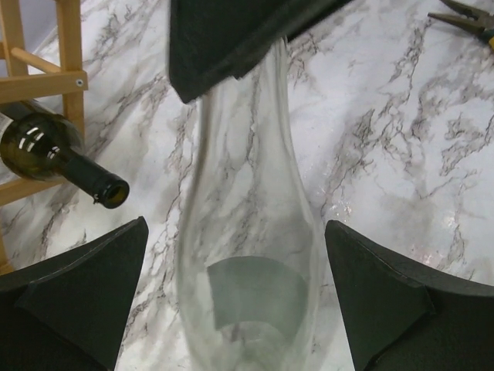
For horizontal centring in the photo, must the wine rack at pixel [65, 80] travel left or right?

right

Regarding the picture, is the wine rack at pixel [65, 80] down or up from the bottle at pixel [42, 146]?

up

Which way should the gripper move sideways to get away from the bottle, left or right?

right

